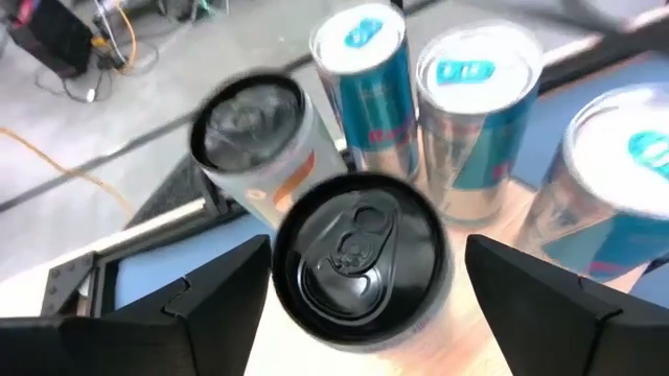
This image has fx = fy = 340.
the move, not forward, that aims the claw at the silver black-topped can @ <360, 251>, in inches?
Adjust 0.1 inches to the left and 0.0 inches down.

